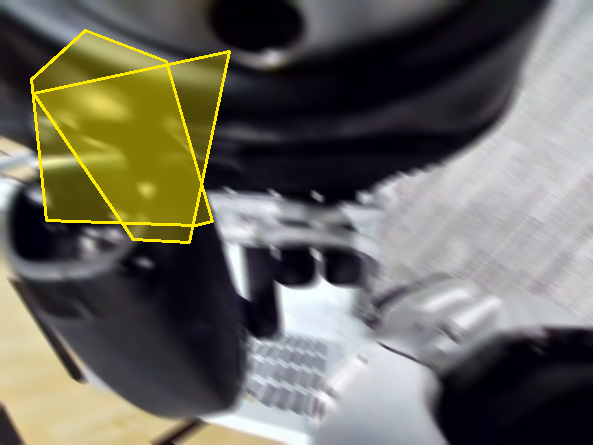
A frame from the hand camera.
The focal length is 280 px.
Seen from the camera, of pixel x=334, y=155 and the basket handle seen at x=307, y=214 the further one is the basket handle seen at x=307, y=214.
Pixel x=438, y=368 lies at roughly 10 centimeters from the camera.
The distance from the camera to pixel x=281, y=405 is 29 centimeters.
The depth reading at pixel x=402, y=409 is 9 centimeters.
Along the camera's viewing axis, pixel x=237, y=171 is 6 centimeters out.
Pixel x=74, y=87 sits 4 centimeters from the camera.
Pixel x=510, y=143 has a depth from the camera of 53 centimeters.
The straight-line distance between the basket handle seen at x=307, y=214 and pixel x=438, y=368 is 7 centimeters.
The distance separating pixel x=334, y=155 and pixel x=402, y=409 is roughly 8 centimeters.
